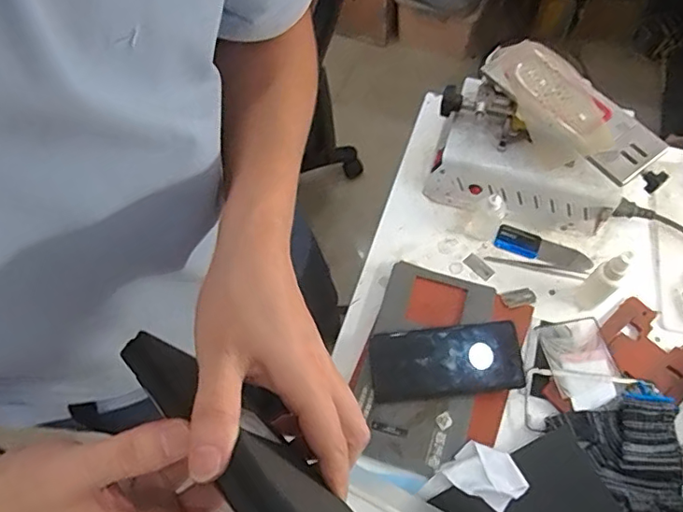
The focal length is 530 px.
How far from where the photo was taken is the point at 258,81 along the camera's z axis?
1.143 ft

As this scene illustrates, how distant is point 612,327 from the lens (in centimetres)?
60.1

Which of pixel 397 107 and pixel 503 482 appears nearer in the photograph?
pixel 503 482

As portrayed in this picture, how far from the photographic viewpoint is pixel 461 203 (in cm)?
68.1

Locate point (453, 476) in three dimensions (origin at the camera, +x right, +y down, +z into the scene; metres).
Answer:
(0.113, 0.222, 0.528)

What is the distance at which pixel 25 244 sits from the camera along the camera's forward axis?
0.275m

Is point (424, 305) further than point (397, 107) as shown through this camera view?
No

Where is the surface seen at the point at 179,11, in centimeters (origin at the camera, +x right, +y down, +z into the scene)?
(-7.6, -11.5, 25.1)

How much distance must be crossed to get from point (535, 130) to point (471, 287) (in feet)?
0.635

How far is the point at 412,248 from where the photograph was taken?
66.9 cm

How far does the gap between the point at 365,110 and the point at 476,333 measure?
4.186 feet

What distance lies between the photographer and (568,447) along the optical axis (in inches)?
21.05

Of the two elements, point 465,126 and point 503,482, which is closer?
point 503,482

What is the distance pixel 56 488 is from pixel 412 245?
48.7cm

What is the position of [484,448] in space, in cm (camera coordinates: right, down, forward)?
(14.8, 19.9, 54.2)

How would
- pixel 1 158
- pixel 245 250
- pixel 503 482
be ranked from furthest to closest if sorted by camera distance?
pixel 503 482 → pixel 245 250 → pixel 1 158

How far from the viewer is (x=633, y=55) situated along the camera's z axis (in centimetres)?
164.7

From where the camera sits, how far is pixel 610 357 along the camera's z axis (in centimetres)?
58.0

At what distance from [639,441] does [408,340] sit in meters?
0.254

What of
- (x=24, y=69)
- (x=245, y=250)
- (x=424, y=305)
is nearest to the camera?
(x=24, y=69)

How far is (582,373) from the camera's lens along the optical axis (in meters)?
0.567

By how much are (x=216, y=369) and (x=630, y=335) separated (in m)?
0.518

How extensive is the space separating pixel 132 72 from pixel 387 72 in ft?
5.183
